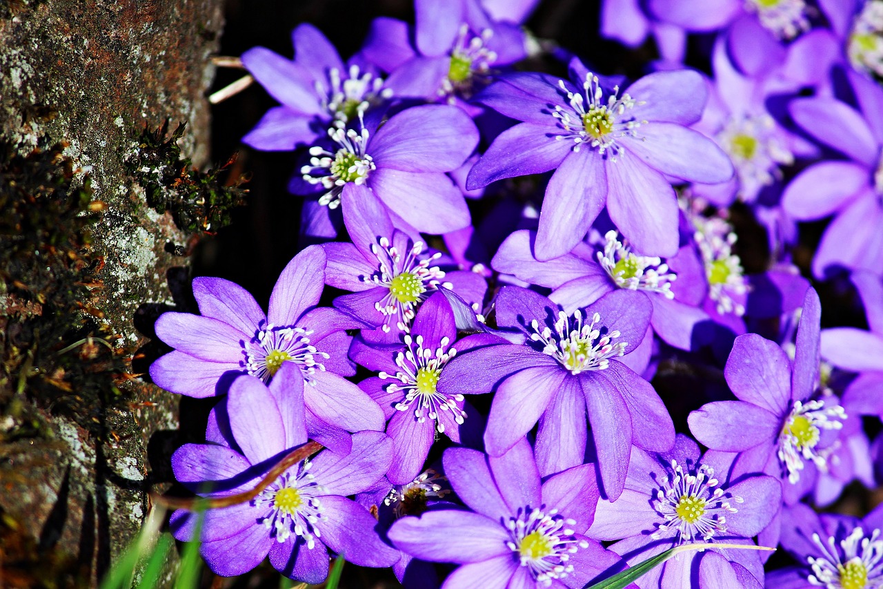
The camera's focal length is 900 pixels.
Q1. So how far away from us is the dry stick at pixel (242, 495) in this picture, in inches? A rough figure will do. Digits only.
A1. 4

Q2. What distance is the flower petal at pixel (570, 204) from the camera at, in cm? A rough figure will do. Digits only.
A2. 10

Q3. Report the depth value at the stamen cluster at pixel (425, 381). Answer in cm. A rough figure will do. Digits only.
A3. 10

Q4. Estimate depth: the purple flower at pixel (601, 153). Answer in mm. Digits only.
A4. 105

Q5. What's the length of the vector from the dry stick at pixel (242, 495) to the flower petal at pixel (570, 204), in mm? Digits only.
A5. 47

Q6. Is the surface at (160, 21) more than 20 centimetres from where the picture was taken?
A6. No.

